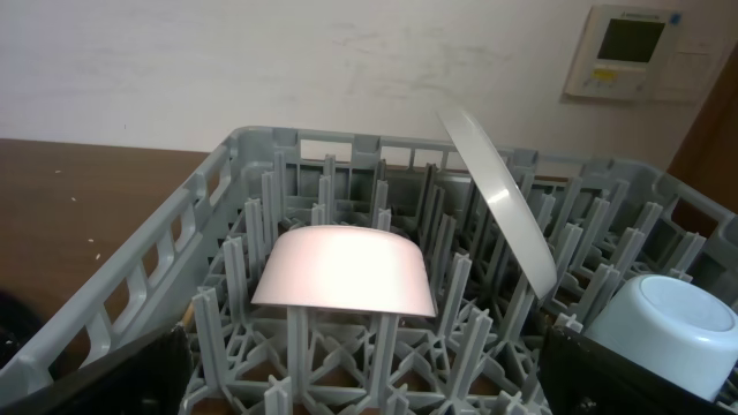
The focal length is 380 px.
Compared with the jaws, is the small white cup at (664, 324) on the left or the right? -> Right.
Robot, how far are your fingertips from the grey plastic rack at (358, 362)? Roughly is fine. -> Roughly 200 mm.
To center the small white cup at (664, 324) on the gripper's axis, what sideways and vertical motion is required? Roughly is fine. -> 159 mm to the right / 68 mm down.
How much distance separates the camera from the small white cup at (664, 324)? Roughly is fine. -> Roughly 197 mm.
